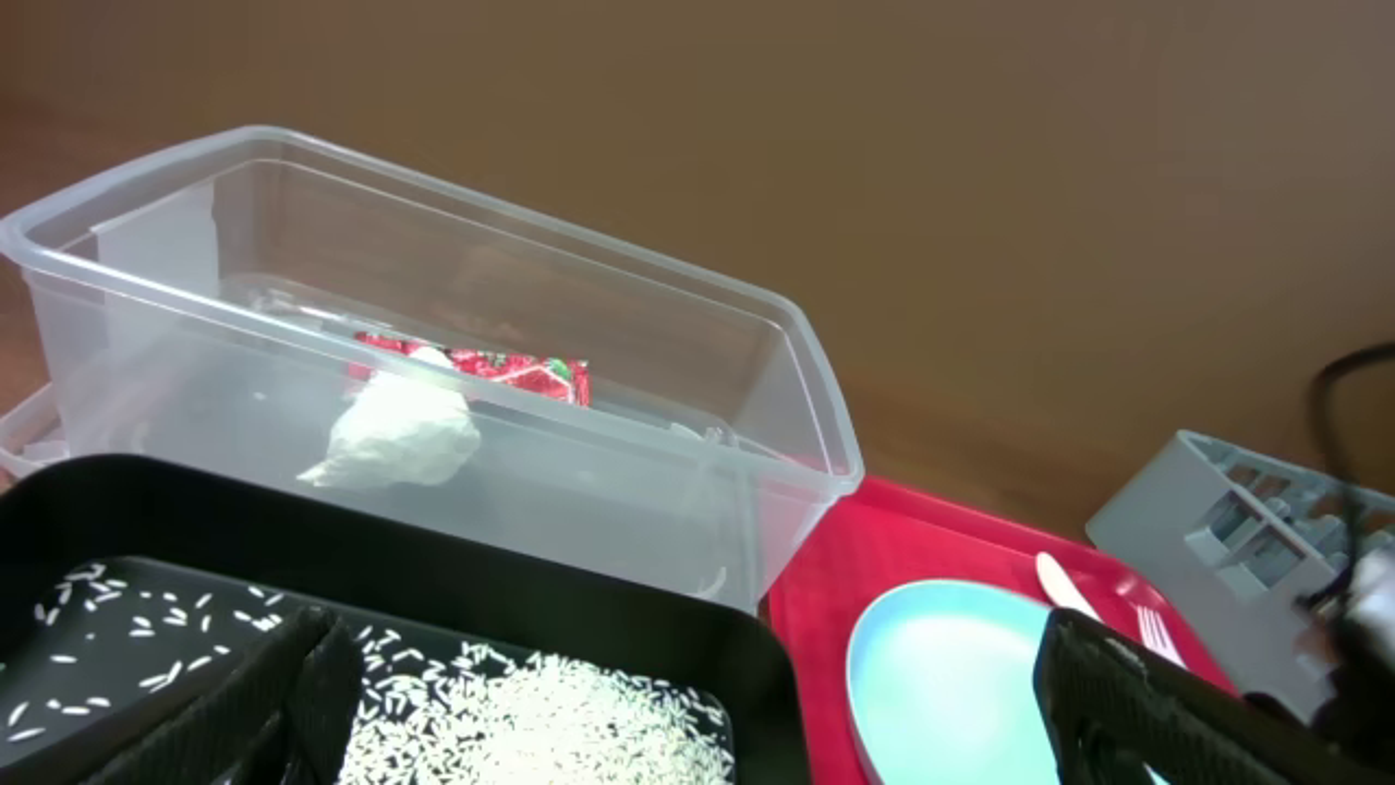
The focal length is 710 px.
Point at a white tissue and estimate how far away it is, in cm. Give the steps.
Position in the image: (404, 437)
Endpoints: (332, 431), (478, 431)
Span in the image = 478 - 332 = 146 px
Real span ~ 5.4 cm
Depth = focal length * real span / span in the image = 710 * 5.4 / 146 = 26.3 cm
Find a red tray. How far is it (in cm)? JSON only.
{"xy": [894, 537], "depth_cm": 44.3}
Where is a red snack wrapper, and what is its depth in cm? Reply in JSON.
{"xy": [554, 378], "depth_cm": 41.8}
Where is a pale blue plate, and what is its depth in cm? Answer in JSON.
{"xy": [947, 633], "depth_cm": 37.7}
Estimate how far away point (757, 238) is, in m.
0.592
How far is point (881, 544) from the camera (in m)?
0.431
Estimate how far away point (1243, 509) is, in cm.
44.9
